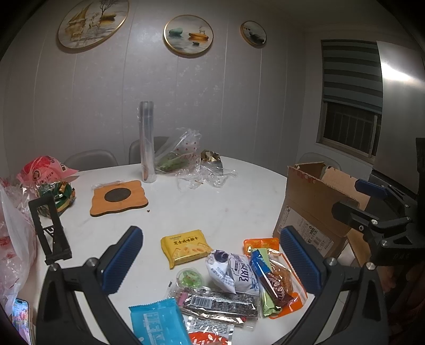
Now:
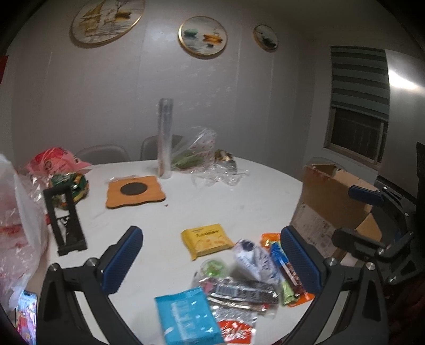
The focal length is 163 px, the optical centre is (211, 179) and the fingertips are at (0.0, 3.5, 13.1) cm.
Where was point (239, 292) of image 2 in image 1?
[214, 303]
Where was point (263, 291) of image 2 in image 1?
[241, 302]
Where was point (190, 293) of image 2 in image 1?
[162, 304]
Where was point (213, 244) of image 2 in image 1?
[191, 252]
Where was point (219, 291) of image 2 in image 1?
[193, 302]
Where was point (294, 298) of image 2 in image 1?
[275, 310]
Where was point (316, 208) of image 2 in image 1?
[302, 212]
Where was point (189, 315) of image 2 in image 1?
[159, 327]
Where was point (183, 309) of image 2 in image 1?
[154, 321]
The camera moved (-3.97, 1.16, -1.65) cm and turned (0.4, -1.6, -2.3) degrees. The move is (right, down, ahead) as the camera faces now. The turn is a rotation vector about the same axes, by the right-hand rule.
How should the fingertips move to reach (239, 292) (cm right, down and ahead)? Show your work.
Same point in image 1: (214, 303)
Lens distortion: too large to triangulate
Estimated depth: about 20.3 cm
Right of the camera: about 4.2 cm
Down from the camera: about 17.2 cm
From the fingertips = (right, down, depth) - fingertips = (4.2, 17.2, 20.3) - (0.0, 3.5, 13.1) = (4.2, 13.7, 7.2) cm
Between the fingers? no
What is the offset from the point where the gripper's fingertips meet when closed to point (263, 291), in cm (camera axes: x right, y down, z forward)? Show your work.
Same point in image 1: (241, 302)
Lens distortion: too large to triangulate
Estimated depth: about 20.3 cm
Right of the camera: about 8.2 cm
Down from the camera: about 17.6 cm
From the fingertips = (right, down, depth) - fingertips = (8.2, 17.6, 20.3) - (0.0, 3.5, 13.1) = (8.2, 14.1, 7.2) cm
Between the fingers? no
